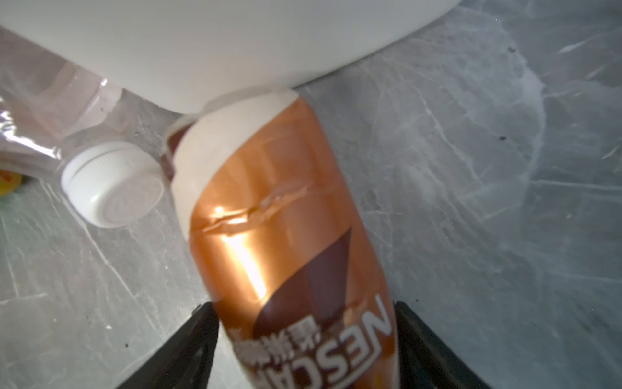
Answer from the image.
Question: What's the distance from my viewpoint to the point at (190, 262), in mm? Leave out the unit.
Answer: 121

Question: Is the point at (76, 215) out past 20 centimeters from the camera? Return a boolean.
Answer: false

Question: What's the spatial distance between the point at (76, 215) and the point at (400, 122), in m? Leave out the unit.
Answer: 0.194

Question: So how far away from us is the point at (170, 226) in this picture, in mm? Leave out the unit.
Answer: 124

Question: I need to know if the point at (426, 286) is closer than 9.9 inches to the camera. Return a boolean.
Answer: true

